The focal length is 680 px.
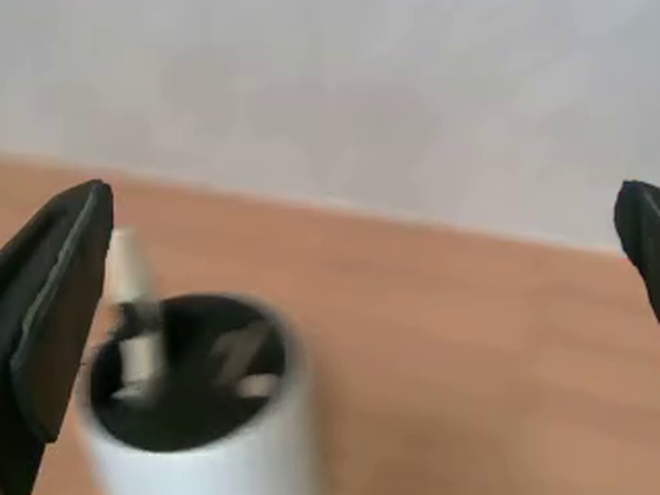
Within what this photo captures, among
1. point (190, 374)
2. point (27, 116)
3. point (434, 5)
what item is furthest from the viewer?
point (27, 116)

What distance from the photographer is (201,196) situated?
3.251 feet

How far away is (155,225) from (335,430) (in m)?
0.443

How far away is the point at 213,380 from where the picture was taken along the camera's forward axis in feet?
1.571

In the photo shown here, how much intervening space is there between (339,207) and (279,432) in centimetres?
47.0

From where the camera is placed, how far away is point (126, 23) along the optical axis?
33.50 inches

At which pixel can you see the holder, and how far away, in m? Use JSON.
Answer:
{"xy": [203, 444], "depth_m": 0.435}

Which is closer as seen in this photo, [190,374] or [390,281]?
[190,374]

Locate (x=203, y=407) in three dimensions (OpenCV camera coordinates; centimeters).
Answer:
(-8.6, 10.8, 46.0)

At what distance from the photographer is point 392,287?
78.3 cm

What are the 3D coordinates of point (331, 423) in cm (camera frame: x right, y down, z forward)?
(0.1, 16.0, 62.1)

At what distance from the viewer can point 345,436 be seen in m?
0.611

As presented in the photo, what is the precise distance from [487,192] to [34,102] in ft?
2.203

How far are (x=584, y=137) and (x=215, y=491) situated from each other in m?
0.532

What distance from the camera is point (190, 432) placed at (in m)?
0.441

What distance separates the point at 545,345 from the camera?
0.690m

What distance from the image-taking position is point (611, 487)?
54.6cm

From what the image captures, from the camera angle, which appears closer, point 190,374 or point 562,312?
point 190,374
